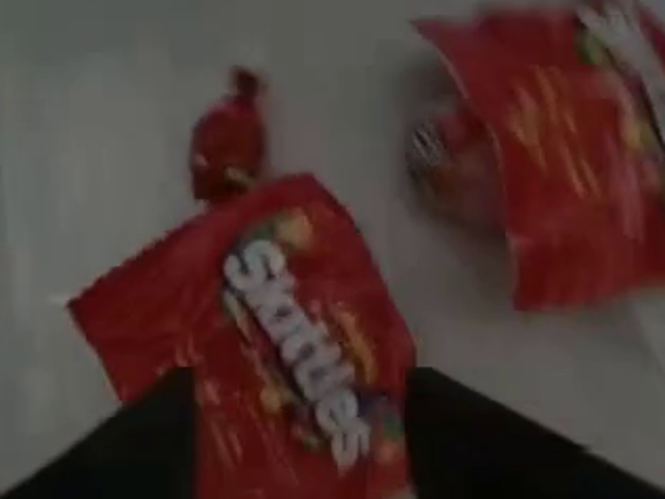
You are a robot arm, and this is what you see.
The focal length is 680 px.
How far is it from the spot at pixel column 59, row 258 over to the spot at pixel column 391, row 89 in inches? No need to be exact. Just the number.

4

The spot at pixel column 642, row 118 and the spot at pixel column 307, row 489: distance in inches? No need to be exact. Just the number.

4

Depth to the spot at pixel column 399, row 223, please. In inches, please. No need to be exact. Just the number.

7

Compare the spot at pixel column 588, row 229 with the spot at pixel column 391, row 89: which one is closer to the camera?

spot at pixel column 588, row 229

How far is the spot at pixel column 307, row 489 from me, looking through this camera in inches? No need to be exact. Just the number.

6

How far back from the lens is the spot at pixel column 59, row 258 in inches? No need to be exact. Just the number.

7

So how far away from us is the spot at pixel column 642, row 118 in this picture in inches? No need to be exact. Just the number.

6

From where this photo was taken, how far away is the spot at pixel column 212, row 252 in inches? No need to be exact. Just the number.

6

